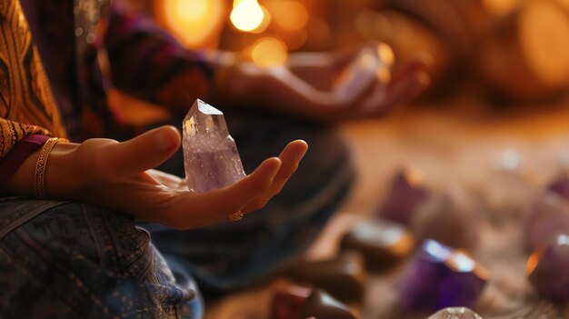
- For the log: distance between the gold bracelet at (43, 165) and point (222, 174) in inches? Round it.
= 5
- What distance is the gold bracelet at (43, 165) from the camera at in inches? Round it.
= 31
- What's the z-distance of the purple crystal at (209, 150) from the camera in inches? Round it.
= 31
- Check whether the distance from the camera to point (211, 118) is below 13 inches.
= No.
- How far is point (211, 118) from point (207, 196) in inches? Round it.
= 2
